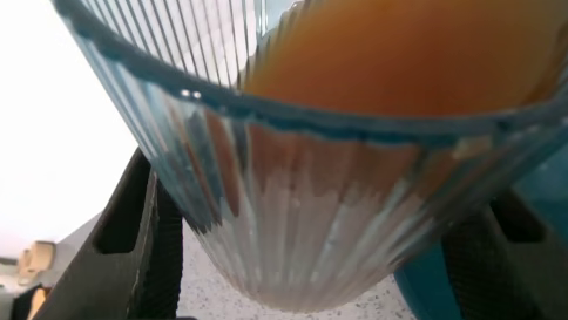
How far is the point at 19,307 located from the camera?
2.952 ft

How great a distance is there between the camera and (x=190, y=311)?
0.39 metres

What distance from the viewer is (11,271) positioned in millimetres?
897

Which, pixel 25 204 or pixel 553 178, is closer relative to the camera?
pixel 553 178

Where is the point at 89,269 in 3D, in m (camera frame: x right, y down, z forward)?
(-0.038, 0.021, 0.074)

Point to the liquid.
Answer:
[421, 29]

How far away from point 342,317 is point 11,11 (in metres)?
0.37

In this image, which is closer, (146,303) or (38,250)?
(146,303)

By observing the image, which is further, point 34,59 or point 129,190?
point 34,59

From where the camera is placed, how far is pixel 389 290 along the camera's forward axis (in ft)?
0.81

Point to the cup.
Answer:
(316, 204)

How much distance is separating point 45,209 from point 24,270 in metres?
0.29

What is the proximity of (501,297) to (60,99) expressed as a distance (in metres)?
0.47

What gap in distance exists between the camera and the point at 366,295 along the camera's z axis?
0.26 meters

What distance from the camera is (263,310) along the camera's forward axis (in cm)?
32.0

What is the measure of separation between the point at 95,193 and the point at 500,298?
2.198 feet

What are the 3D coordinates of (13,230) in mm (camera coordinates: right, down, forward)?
(-546, 142, 752)

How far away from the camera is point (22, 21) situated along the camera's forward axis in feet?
1.07

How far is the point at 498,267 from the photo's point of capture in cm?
7.9
